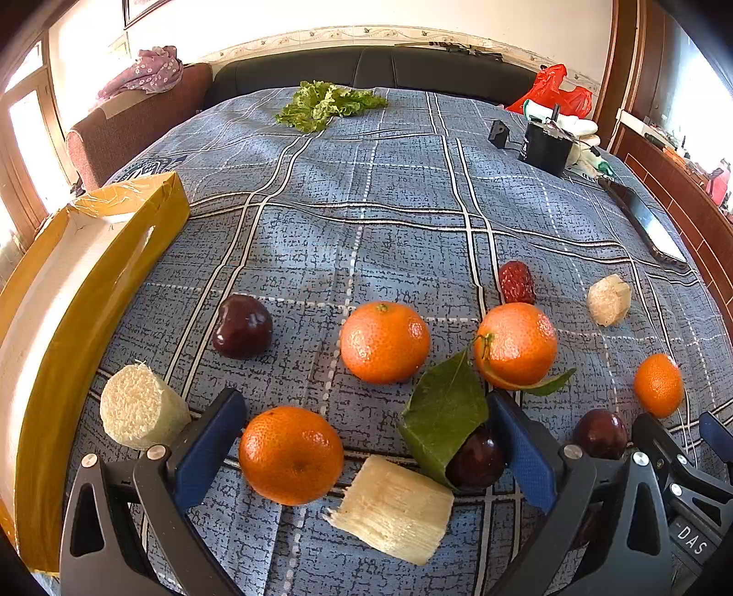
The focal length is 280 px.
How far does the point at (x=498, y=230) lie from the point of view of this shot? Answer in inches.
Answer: 6.7 inches
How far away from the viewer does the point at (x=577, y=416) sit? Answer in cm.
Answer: 10.1 centimeters
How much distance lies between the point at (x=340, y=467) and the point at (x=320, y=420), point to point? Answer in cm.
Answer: 1.8 centimeters
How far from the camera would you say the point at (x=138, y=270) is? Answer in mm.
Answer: 141 millimeters
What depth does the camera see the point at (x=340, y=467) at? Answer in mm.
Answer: 81 millimeters
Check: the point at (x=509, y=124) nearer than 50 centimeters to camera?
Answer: yes
